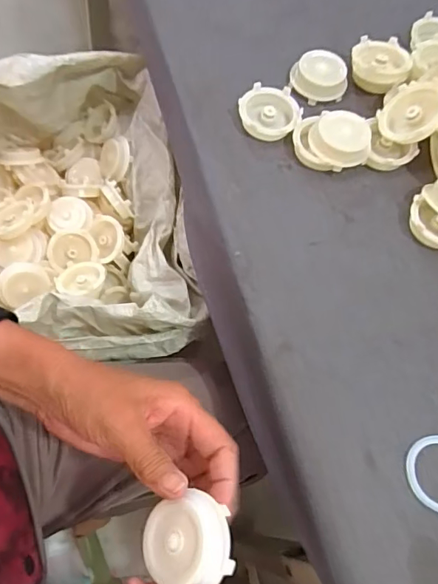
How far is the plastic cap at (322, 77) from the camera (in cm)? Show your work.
Edges: (289, 77), (347, 77)
True span ≈ 5.9 cm
Span in the image = 347 - 289 = 58 px
Focal length ≈ 480 px
Distance = focal length × true span / span in the image = 480 × 5.9 / 58 = 48.8 cm
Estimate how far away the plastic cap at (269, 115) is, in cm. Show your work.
Edges: (237, 111), (301, 111)
True span ≈ 6.1 cm
Span in the image = 301 - 237 = 64 px
Distance = focal length × true span / span in the image = 480 × 6.1 / 64 = 45.8 cm
